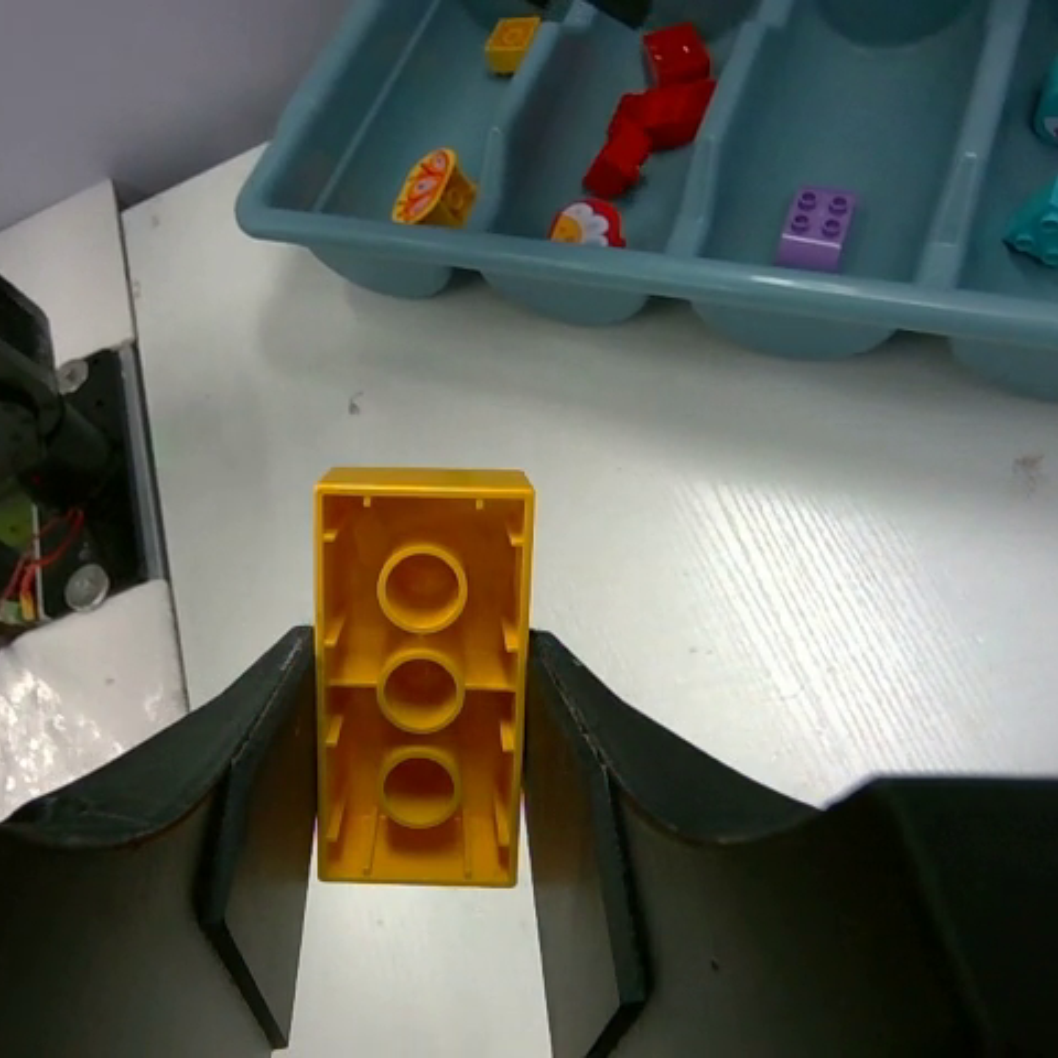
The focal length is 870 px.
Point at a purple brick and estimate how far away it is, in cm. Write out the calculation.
Position in the image: (821, 210)
Edge pixels: (787, 221), (844, 237)
Size in pixels = sqrt((844 - 787)^2 + (237 - 221)^2) = 59 px
Actual size ≈ 3.0 cm
Depth = focal length * actual size / size in pixels = 870 * 3.0 / 59 = 44.2 cm
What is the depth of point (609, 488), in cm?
46.2
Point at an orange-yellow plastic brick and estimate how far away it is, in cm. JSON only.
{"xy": [419, 549], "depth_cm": 12.5}
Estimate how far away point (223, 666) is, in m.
0.48
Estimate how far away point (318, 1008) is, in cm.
39.0
